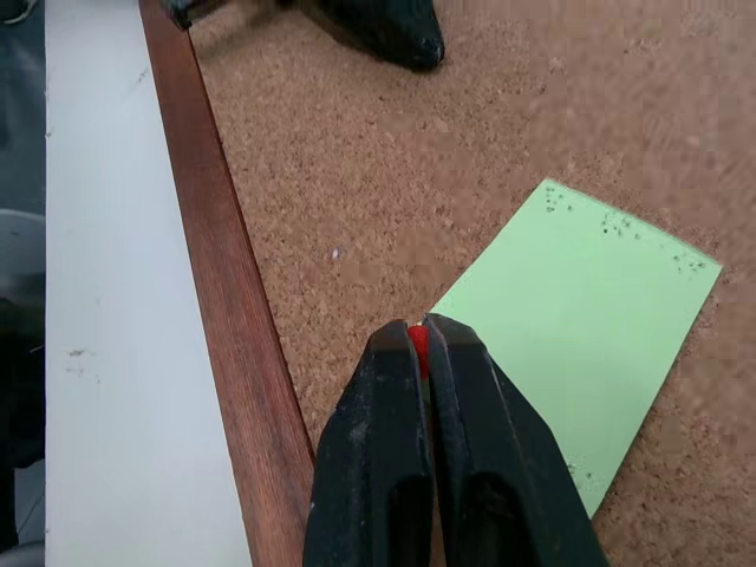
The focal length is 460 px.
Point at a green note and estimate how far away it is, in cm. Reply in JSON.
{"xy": [584, 298], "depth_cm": 11.5}
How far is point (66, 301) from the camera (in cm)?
14.7
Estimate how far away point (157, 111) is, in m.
0.188
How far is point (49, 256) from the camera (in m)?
0.158
